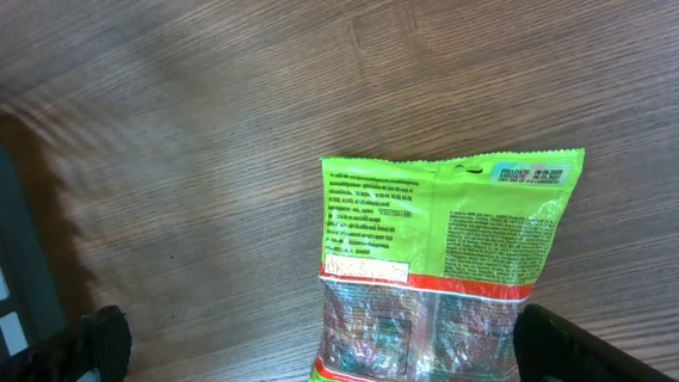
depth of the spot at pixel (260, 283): 0.269 m.
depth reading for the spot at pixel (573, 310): 0.251 m.
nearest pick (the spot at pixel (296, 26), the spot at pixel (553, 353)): The spot at pixel (553, 353).
